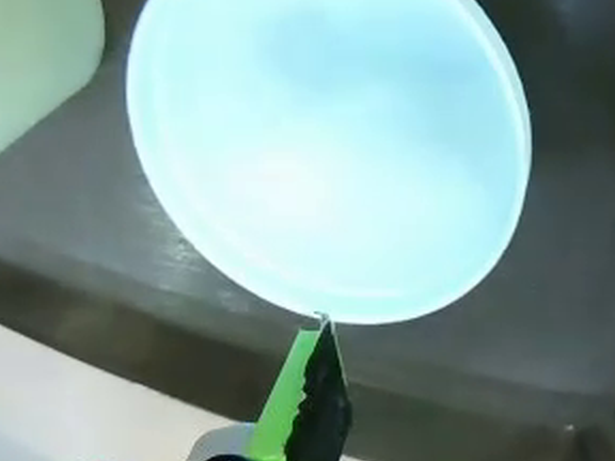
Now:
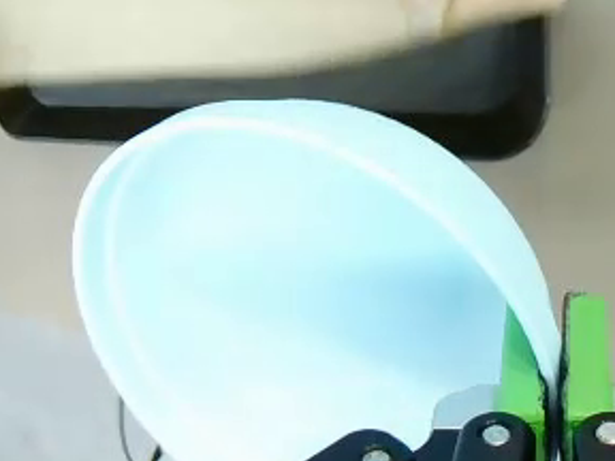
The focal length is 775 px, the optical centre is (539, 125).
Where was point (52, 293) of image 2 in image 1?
out of view
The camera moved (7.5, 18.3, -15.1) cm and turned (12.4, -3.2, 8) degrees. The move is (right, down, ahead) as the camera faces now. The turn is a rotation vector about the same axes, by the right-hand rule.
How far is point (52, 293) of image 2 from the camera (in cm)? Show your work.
Same point in image 1: out of view, so can't triangulate
Estimated depth ≈ 51.0 cm
